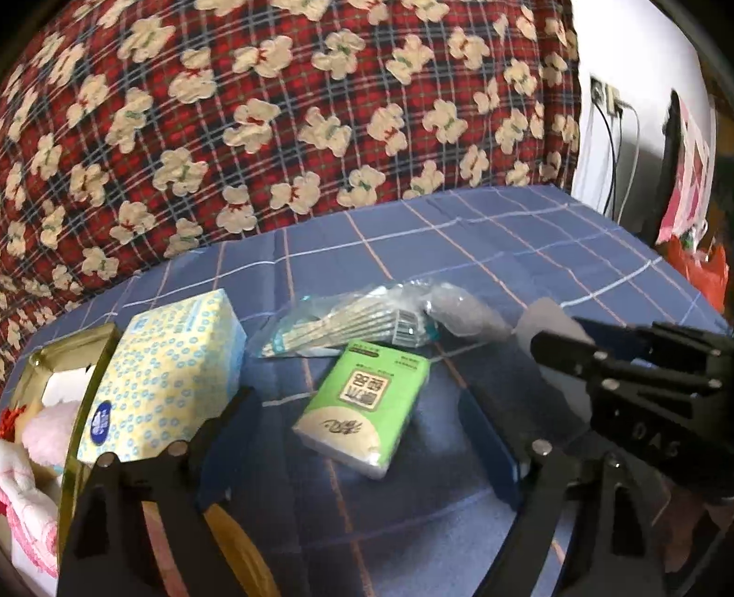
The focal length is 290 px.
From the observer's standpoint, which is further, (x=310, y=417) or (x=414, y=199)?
(x=414, y=199)

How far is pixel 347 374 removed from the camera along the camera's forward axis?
0.485 ft

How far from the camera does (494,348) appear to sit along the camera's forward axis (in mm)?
185

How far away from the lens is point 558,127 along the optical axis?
0.385m

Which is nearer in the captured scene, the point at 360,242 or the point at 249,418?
the point at 249,418

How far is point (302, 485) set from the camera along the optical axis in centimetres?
12.2

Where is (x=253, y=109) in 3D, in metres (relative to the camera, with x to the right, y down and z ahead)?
(-0.137, -0.235, 0.274)

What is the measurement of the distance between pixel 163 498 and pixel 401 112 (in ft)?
1.480

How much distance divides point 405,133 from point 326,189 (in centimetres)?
14.7

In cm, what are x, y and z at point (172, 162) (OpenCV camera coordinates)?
(-24.3, -17.7, 26.8)

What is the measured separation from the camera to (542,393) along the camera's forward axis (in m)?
0.150

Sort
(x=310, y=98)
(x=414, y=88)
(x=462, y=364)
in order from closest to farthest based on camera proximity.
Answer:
1. (x=462, y=364)
2. (x=310, y=98)
3. (x=414, y=88)

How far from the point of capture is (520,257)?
273 mm

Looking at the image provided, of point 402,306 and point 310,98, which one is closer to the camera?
point 402,306

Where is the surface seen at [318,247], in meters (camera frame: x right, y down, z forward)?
(-0.055, -0.060, 0.321)

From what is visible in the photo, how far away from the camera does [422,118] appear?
0.358m

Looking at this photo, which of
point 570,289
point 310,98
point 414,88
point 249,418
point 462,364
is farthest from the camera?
point 414,88

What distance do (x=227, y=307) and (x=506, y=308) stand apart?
215 mm

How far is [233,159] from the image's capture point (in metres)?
0.305

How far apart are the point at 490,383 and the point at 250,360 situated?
169mm

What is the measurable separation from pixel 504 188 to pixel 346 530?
21.06 inches

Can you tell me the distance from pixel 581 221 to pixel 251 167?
49.0 cm

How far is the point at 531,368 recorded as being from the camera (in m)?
0.166
